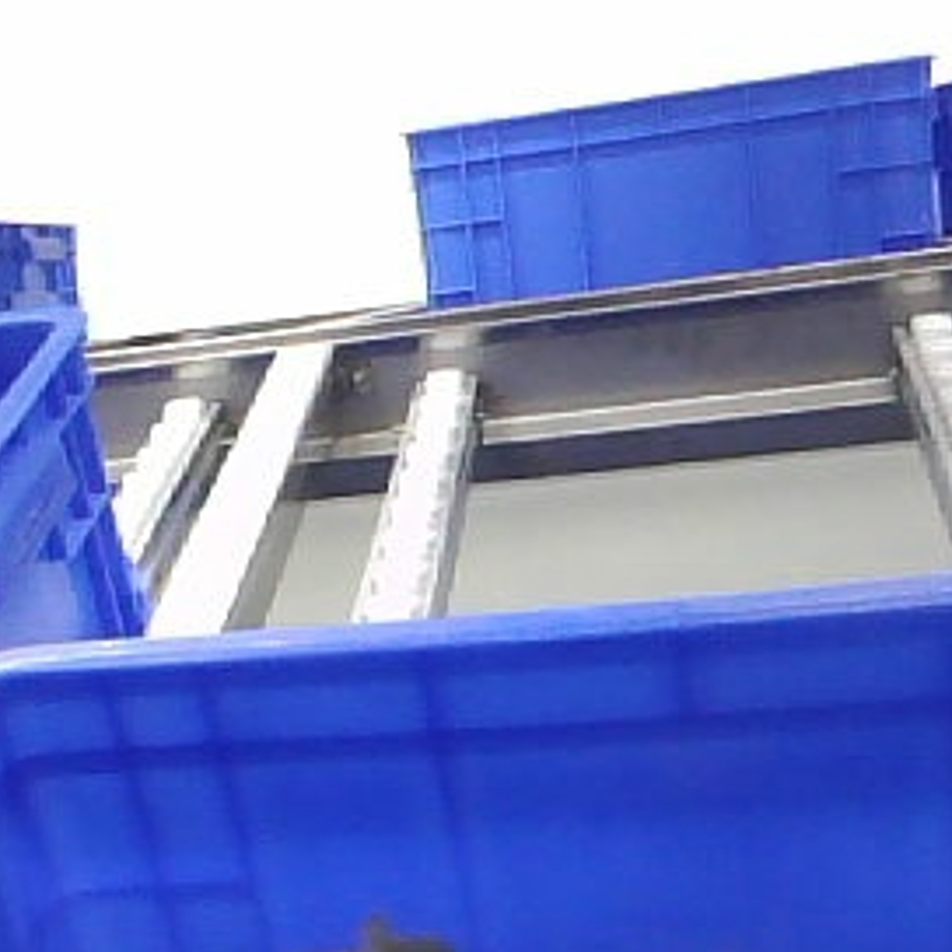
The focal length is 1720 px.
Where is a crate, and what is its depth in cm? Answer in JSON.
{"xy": [806, 166], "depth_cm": 142.9}
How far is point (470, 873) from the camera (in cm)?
50.6
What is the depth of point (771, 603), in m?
0.455
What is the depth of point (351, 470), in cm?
114.6
